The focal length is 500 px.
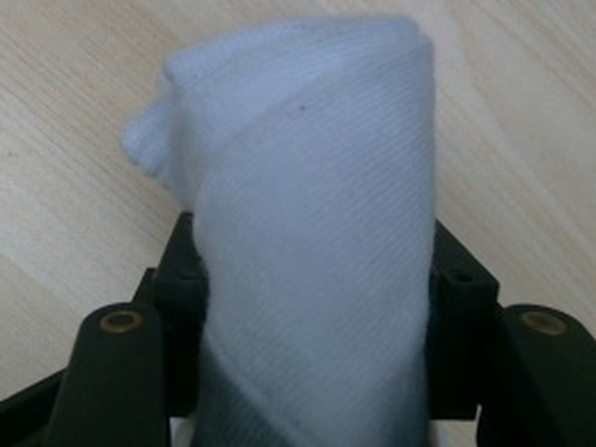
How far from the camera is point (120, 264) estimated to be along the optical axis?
0.144 meters

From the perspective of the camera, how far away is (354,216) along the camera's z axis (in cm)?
7.7

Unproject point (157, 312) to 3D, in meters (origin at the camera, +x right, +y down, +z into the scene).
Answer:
(-0.021, 0.014, 0.074)

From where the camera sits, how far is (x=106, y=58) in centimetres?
13.8

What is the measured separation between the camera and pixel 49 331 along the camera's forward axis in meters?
0.141

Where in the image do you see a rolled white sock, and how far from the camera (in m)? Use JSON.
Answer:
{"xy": [312, 221], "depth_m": 0.076}

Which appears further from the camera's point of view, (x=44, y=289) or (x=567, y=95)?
(x=567, y=95)

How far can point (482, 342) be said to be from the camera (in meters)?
0.080

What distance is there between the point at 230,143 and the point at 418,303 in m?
0.039

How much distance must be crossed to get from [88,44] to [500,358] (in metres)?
0.130

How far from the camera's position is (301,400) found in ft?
0.238

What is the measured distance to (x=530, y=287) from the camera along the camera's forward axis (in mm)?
172

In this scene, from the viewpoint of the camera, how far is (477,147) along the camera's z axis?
16.4cm

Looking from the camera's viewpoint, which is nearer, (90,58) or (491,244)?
(90,58)

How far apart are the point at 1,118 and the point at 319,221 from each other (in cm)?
10.9

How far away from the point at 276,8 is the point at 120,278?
93 mm

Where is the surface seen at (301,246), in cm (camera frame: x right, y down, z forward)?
(0.0, 0.3, 7.5)
